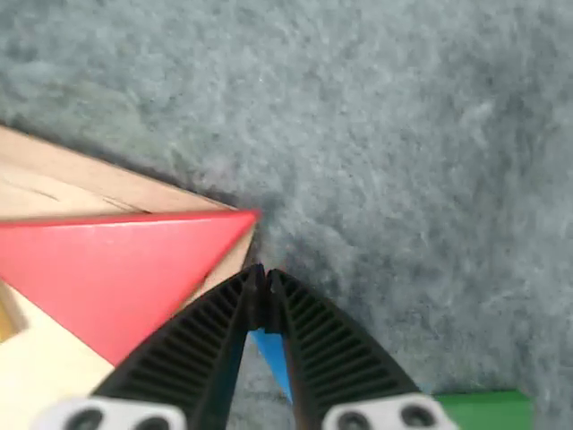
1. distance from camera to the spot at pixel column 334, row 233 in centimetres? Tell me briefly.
The spot at pixel column 334, row 233 sits 14.5 centimeters from the camera.
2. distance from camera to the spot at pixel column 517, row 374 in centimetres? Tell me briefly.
The spot at pixel column 517, row 374 sits 15.3 centimeters from the camera.
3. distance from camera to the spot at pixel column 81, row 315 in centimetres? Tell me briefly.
The spot at pixel column 81, row 315 sits 12.9 centimeters from the camera.
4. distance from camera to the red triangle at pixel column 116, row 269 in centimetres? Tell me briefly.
The red triangle at pixel column 116, row 269 sits 12.9 centimeters from the camera.
